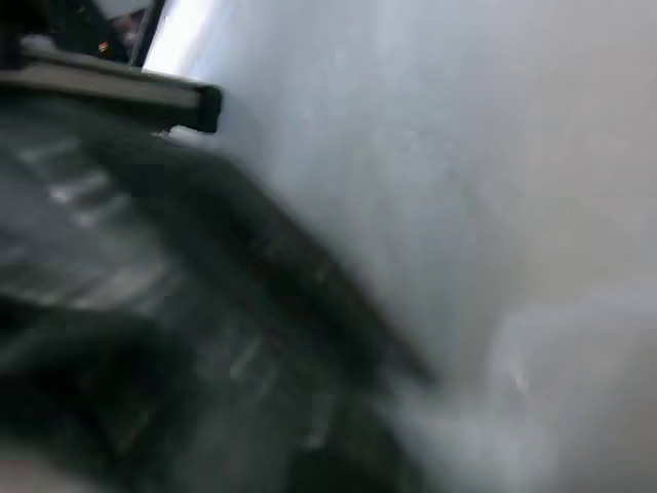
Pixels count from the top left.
What's the distance from my viewpoint to point (201,458) in millimeters?
=> 64
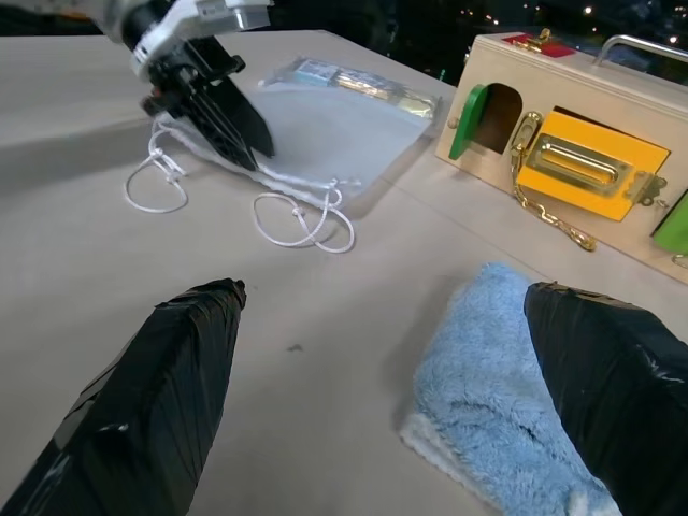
What's the distance from my viewpoint to point (376,163) in millimeters?
=> 435
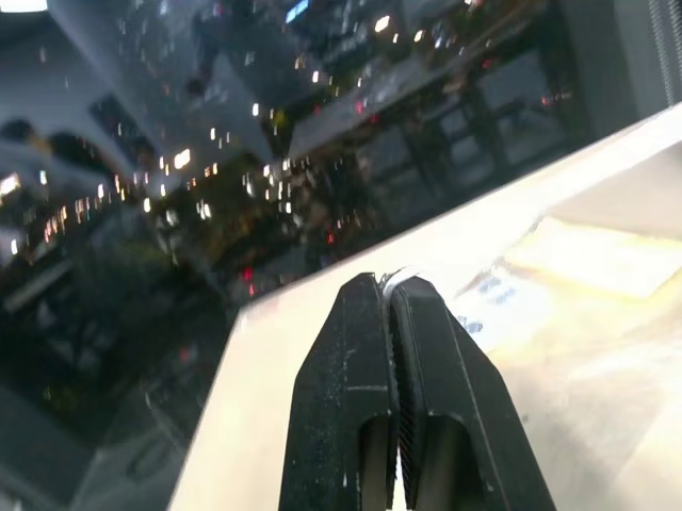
What's the distance from my viewpoint to point (612,451) in millimeters?
=> 197
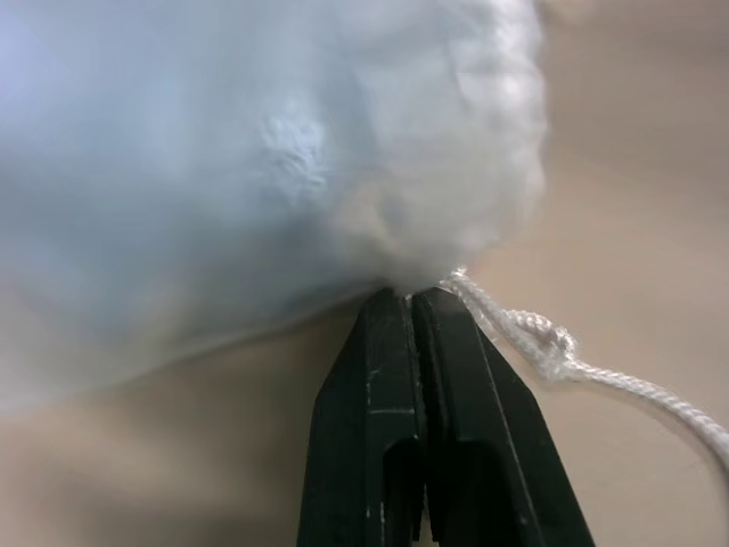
What's the distance from my viewpoint to point (547,317) in millimeters?
=> 90
